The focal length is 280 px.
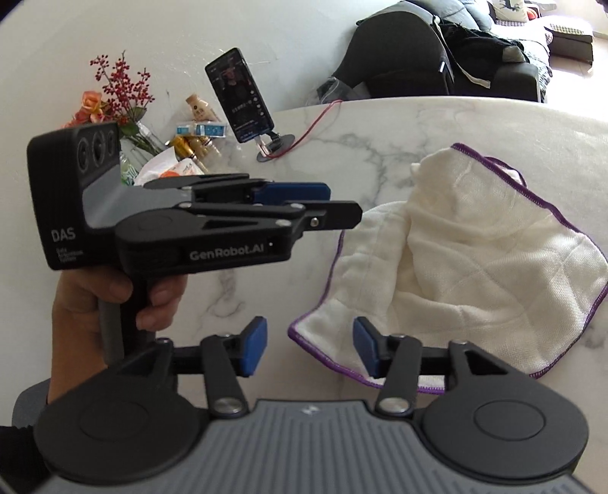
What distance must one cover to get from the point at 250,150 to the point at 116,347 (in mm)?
509

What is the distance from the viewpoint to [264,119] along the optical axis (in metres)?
0.434

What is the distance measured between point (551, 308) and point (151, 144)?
2.733ft

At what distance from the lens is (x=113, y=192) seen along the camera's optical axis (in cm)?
14.6

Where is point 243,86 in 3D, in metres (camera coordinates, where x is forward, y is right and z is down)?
(0.404, -0.118, -0.282)

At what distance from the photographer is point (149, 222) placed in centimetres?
12.2

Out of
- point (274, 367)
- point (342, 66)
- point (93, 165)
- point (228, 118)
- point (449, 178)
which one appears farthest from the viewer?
point (342, 66)

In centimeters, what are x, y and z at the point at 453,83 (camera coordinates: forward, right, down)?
(73.9, 46.9, -57.5)

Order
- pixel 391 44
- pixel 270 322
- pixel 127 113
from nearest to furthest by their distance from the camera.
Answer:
1. pixel 270 322
2. pixel 127 113
3. pixel 391 44

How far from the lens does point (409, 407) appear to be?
0.054m

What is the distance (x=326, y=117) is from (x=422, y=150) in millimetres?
254

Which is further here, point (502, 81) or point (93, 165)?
point (502, 81)

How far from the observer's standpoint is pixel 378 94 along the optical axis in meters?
1.076

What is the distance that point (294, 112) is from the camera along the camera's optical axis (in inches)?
23.46

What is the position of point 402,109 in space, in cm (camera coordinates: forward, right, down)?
(39.0, 14.2, -22.9)

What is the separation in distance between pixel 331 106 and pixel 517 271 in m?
0.455

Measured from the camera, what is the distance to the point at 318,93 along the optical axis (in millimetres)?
968

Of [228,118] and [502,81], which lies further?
[502,81]

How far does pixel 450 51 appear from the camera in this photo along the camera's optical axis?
80.7cm

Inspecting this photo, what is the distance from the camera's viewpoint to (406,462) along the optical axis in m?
0.038

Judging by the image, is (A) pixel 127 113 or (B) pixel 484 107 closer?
(B) pixel 484 107

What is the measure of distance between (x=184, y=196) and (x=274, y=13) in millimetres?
1079

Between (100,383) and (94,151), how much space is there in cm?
12.9
